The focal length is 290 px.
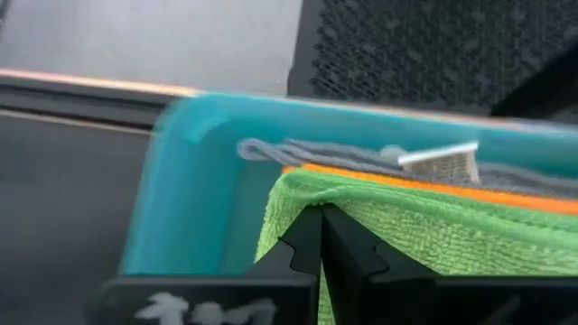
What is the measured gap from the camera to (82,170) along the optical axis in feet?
0.646

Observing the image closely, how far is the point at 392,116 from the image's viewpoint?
0.113 meters

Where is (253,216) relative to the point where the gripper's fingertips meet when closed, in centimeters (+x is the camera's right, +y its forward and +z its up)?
(-3.1, 5.2, -1.0)

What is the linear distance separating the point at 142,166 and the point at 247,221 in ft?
0.283

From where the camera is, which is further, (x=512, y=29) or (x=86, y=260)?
(x=512, y=29)

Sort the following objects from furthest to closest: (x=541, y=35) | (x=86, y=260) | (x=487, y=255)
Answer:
(x=541, y=35)
(x=86, y=260)
(x=487, y=255)

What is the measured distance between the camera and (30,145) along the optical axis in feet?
0.666

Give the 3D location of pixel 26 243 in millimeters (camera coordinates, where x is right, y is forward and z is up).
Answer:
(-172, 190, -52)

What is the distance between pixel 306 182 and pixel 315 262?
51 mm

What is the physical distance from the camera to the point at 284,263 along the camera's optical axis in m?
0.062

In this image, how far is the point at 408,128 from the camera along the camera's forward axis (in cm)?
11.6

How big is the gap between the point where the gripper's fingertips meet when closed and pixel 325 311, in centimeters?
3.6

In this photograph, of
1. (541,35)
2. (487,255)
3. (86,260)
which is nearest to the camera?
(487,255)

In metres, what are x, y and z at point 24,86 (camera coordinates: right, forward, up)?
(-0.190, 0.208, 0.056)

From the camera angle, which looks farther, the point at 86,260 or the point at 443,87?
the point at 443,87

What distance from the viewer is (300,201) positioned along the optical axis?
109 millimetres

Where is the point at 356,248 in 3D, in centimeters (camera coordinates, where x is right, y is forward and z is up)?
(1.5, 6.8, -2.0)

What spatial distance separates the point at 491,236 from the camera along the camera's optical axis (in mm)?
103

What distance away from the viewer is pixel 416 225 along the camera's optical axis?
0.108m

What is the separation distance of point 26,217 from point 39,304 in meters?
0.057

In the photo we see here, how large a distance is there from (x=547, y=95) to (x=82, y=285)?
1.010ft

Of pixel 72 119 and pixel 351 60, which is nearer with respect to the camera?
pixel 72 119

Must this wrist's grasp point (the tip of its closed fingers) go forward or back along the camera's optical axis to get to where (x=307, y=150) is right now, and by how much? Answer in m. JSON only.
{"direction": "forward", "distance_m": 0.023}

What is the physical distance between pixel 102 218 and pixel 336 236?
0.570 ft

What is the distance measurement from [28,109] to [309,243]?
244 mm

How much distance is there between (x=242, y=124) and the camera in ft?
0.431

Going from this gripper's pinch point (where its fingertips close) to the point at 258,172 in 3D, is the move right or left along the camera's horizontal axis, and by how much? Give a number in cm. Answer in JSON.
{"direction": "left", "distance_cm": 2.8}
